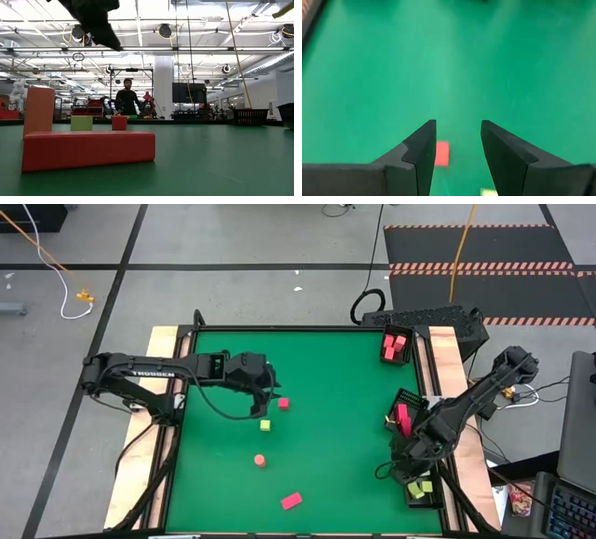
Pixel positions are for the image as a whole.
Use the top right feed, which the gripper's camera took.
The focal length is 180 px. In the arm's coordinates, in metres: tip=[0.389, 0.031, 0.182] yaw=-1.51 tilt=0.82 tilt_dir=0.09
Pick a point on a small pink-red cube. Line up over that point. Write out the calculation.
Small pink-red cube: pixel (441, 154)
Going straight down, the gripper lands at: (453, 166)
Offset right in the picture ≈ -0.016 m
Offset up in the picture ≈ 0.013 m
Picture right, in the arm's axes = (cos(yaw), sin(yaw)) = (cos(-1.51), sin(-1.51)) = (0.061, -0.998)
Picture up, in the arm's axes = (-sin(yaw), cos(yaw)) = (0.998, 0.061)
Move = offset right * picture right + offset up * picture up = -0.016 * (0.061, -0.998) + 0.013 * (0.998, 0.061) = (0.012, 0.017) m
New position = tip + move = (0.389, 0.031) + (0.012, 0.017) = (0.401, 0.048) m
Length of the move = sqrt(0.012^2 + 0.017^2) = 0.021 m
Already lined up (within 0.02 m)? 0.021 >= 0.02, so no
